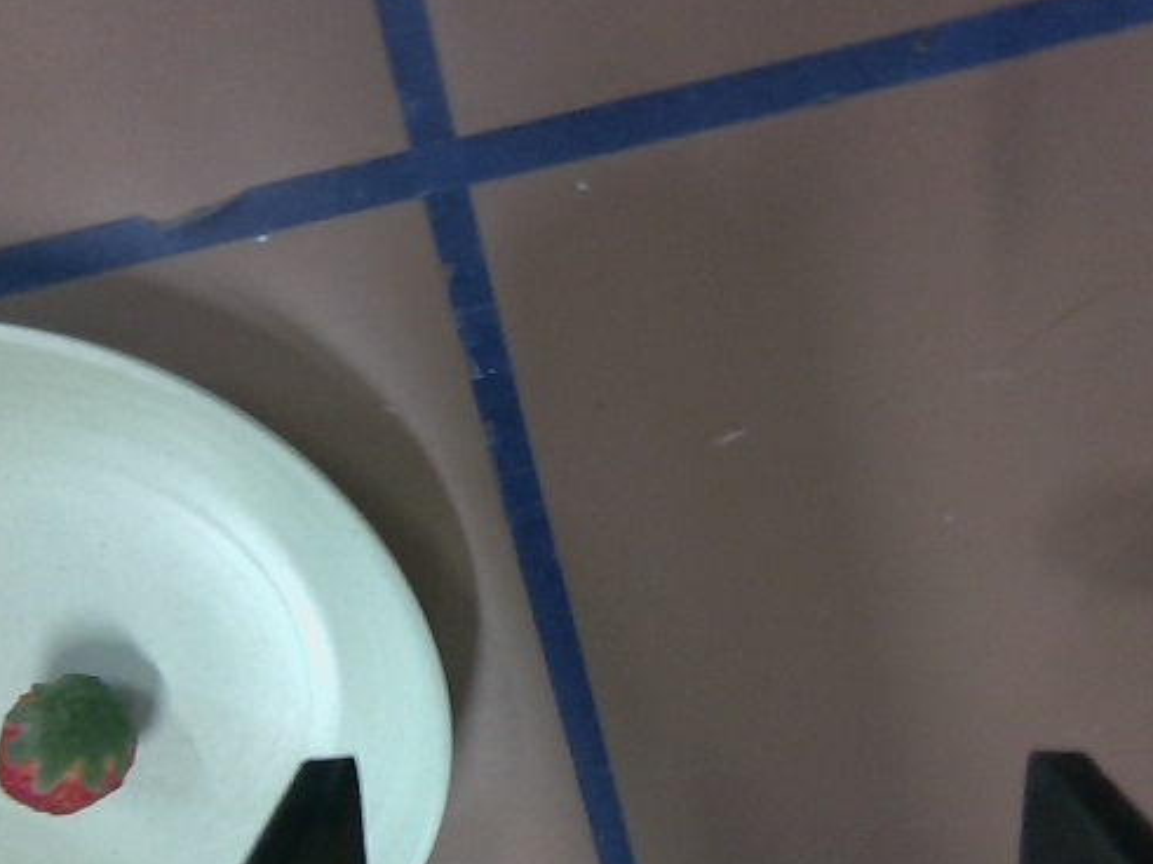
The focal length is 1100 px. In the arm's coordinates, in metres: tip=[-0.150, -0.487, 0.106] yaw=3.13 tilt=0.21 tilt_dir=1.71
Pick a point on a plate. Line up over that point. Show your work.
Plate: pixel (62, 510)
Where the gripper would land: (652, 489)
Error right in the image ≈ -0.134 m
Error up in the image ≈ 0.002 m
Image right, in the arm's axes = (cos(yaw), sin(yaw)) = (cos(3.13), sin(3.13)) = (-1.000, 0.012)
Image up, in the arm's axes = (-sin(yaw), cos(yaw)) = (-0.012, -1.000)
Move = error right · image right + error up · image up = -0.134 · (-1.000, 0.012) + 0.002 · (-0.012, -1.000) = (0.134, -0.004) m
Target = tip + move = (-0.150, -0.487) + (0.134, -0.004) = (-0.016, -0.491) m
Distance to move = √(0.134² + (-0.004)²) = 0.134 m
Lined up before the move (within 0.02 m)? 0.134 ≥ 0.02, so no
